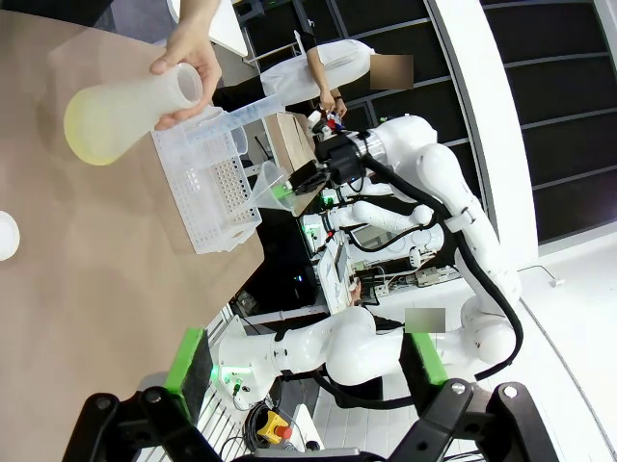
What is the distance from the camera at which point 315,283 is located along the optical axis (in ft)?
9.84

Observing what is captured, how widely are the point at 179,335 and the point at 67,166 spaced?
1.056 feet

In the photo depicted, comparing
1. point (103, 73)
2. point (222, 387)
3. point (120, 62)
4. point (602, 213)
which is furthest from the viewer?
point (602, 213)

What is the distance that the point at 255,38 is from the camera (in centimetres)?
468.8

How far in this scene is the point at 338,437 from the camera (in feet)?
8.65

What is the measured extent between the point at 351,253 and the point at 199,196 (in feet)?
7.61

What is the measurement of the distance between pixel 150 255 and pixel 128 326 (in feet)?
0.43

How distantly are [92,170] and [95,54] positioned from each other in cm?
22.5

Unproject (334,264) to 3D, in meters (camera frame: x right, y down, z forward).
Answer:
(0.172, 0.176, 2.242)

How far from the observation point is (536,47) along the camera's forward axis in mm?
3515

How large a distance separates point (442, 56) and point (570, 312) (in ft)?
12.25

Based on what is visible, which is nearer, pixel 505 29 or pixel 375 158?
pixel 375 158

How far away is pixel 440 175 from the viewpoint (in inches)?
23.38

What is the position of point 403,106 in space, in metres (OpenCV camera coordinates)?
(1.377, -1.875, 4.630)

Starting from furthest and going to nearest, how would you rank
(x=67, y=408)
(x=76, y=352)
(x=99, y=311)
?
(x=99, y=311), (x=76, y=352), (x=67, y=408)

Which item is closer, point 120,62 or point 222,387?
point 120,62

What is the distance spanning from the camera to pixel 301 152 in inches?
87.16

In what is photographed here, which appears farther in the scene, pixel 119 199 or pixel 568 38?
pixel 568 38

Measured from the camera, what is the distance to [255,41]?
471.0 centimetres

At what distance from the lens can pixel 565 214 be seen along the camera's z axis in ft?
13.61

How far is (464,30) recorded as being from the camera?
3.73 m

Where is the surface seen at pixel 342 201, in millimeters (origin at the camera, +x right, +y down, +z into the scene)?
(278, -278, 2718)

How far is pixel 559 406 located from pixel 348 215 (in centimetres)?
223.6
